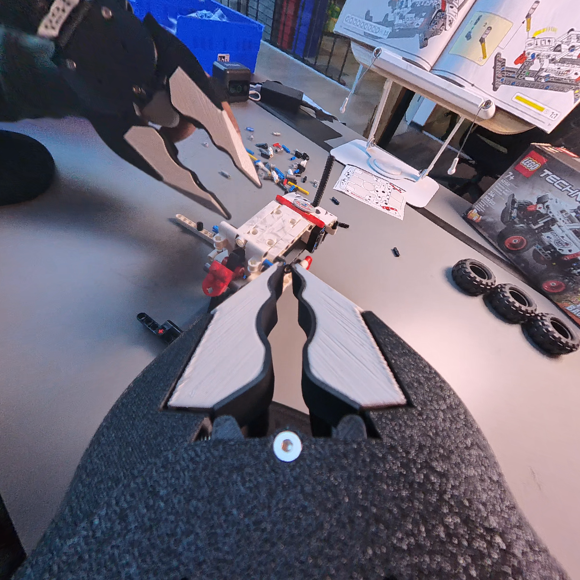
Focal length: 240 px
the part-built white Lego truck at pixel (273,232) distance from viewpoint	8 in
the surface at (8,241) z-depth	9 in
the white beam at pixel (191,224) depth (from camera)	11 in
